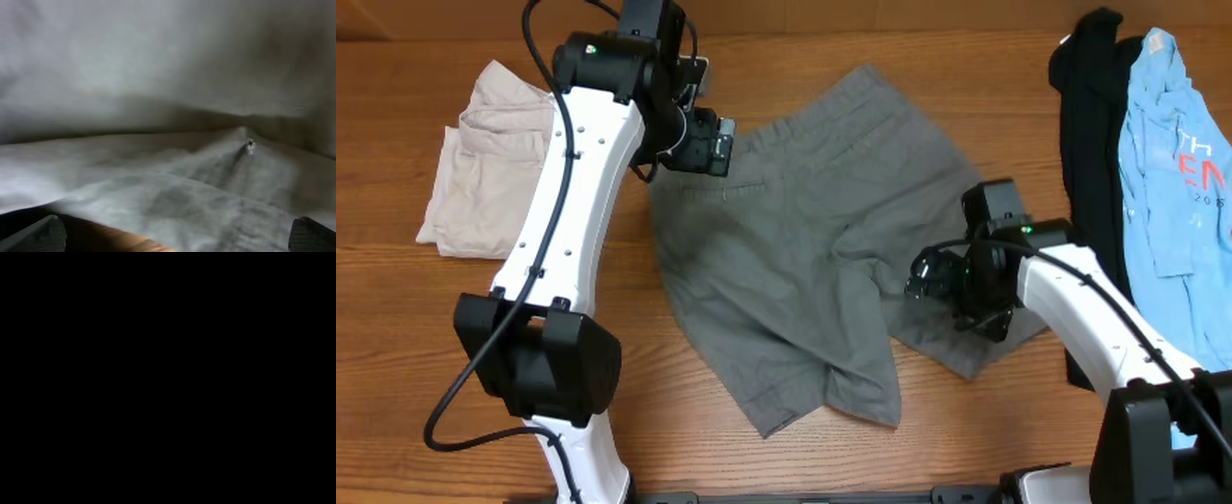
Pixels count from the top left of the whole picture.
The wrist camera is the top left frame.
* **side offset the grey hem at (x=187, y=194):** Right by 0.6 cm.
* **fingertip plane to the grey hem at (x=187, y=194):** 4.7 cm.
